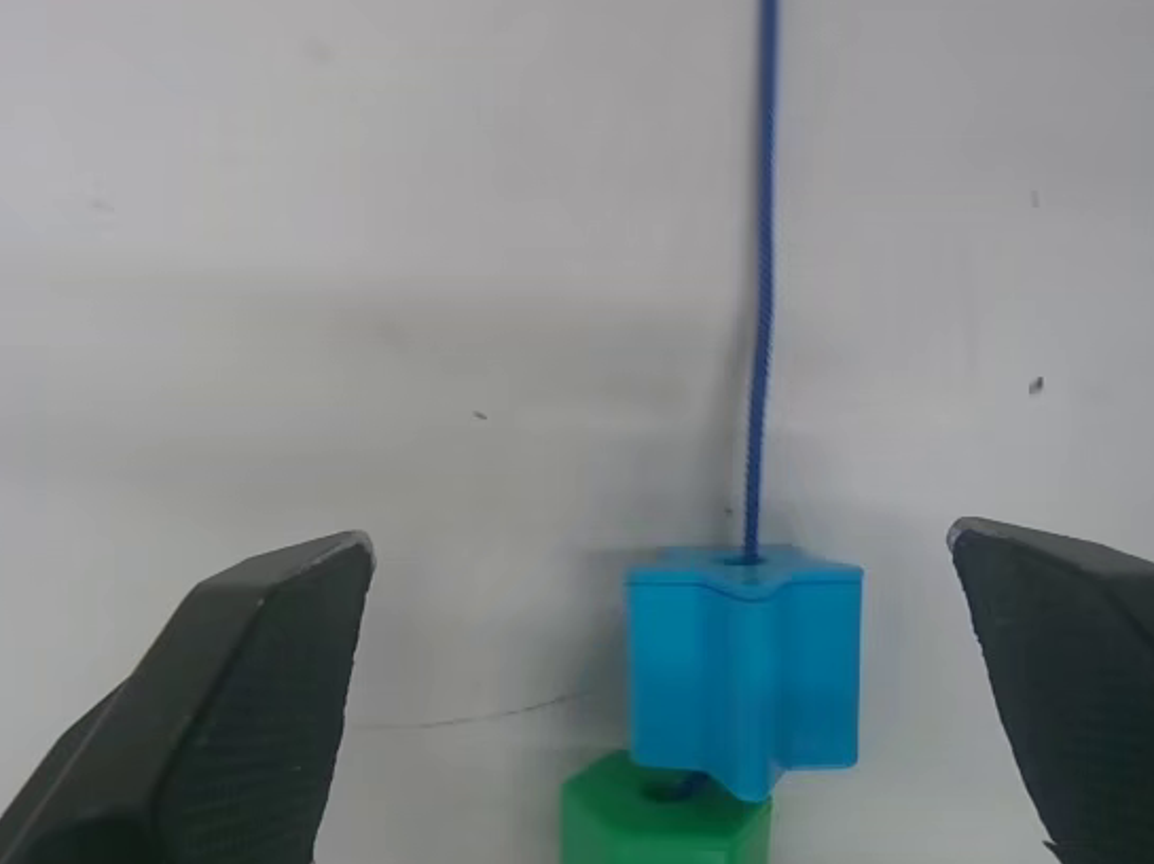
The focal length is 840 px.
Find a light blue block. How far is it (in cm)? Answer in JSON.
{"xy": [746, 653], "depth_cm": 10.7}
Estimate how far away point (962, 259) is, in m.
0.128
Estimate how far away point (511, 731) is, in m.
0.137
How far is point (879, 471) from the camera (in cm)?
13.2
